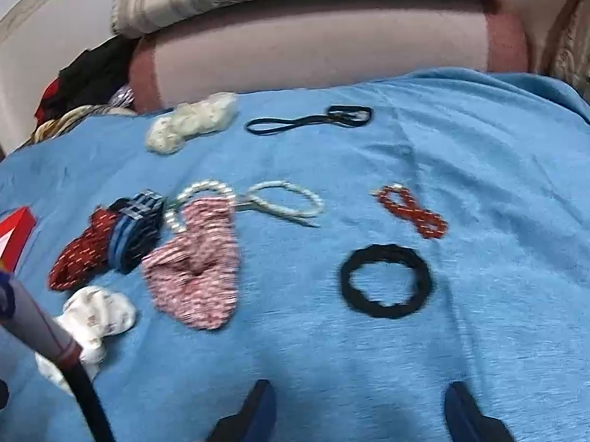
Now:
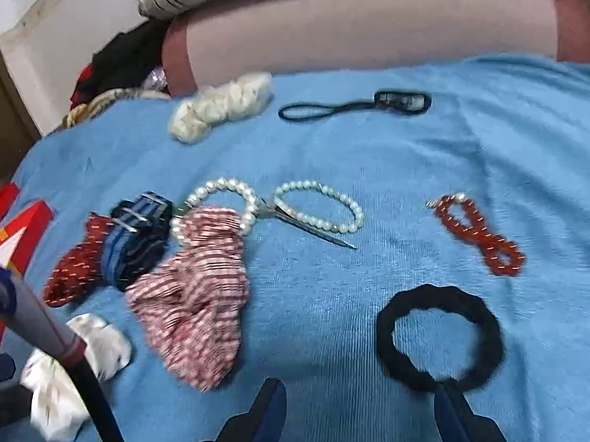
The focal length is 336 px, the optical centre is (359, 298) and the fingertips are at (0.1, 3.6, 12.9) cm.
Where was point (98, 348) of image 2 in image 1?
[108, 305]
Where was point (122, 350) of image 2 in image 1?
[129, 312]
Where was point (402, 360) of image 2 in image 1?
[360, 297]
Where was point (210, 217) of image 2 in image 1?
[208, 203]
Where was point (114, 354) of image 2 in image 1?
[122, 314]
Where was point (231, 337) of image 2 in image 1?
[233, 287]
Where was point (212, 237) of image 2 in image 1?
[212, 216]
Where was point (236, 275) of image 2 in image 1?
[235, 242]
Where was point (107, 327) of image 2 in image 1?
[115, 294]
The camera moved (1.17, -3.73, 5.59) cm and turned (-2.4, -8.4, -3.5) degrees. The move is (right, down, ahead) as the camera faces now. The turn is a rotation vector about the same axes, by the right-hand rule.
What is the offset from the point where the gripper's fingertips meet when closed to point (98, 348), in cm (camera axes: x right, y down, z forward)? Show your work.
Match in image 1: (108, 305)
Lens distortion: too large to triangulate
Depth by eye ≈ 14.4 cm
Right of the camera ≈ -14.6 cm
Down from the camera ≈ 2.8 cm
From the fingertips = (right, down, depth) − fingertips = (-14.6, 2.8, 14.4) − (0.1, 3.6, 12.9) = (-14.7, -0.8, 1.5) cm
Between the fingers? no
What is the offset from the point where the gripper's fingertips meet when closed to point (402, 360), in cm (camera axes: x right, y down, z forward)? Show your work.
Match in image 1: (360, 297)
Lens distortion: small
With the camera's turn undone = (360, 297) rotated by (2.4, 8.4, 3.5) degrees = (410, 284)
Disparity in y = 284 − 360 = -76 px
Pixels from centre = 284 − 298 = -14 px
Depth = (focal length × move down − pixels from centre × move ahead) ÷ disparity = (336 × (-3.73) − (-14) × 5.59) ÷ (-76) = (-1253.28 − (-78.26)) ÷ (-76) = -1175.02 ÷ (-76) = 15.5 cm
Right of the camera = (x − centre x) × depth ÷ focal length = (402 − 359) × 15.5 ÷ 336 = 2.0 cm
Down from the camera = (y − centre y) × depth ÷ focal length = (360 − 298) × 15.5 ÷ 336 = 2.9 cm
From the fingertips = (right, down, depth) − fingertips = (2.0, 2.9, 15.5) − (0.1, 3.6, 12.9) = (1.9, -0.7, 2.6) cm
Between the fingers? no
